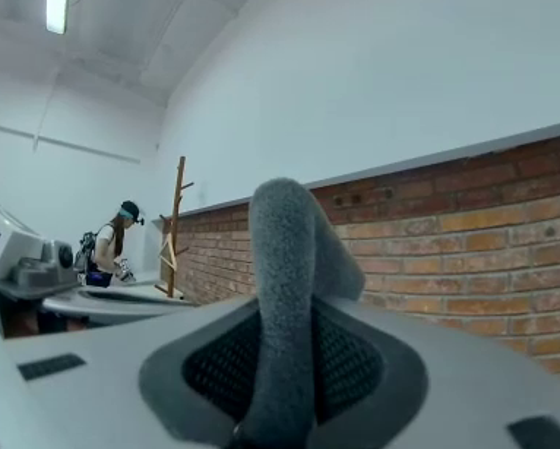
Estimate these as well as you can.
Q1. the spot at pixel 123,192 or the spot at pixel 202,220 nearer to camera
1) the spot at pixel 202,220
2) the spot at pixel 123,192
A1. 1

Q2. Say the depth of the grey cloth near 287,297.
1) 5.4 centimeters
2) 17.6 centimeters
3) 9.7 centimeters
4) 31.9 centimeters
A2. 3

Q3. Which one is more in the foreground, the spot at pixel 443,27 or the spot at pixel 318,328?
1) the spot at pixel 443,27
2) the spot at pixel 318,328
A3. 2

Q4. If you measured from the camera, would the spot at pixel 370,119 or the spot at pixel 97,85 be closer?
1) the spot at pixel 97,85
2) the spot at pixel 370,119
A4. 2

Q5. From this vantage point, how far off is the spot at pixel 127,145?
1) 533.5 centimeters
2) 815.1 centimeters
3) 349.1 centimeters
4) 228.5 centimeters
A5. 4

